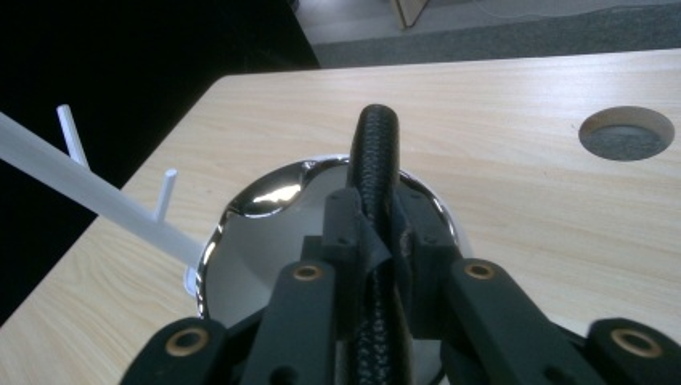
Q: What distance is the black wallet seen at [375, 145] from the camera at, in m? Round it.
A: 0.15m, roughly.
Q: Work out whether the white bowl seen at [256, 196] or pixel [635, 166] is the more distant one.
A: That's pixel [635, 166].
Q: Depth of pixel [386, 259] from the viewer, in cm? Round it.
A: 9cm.
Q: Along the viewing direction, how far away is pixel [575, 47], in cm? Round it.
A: Looks like 132cm.
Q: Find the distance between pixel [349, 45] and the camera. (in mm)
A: Close to 2044mm.
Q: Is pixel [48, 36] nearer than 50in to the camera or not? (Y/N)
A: Y.
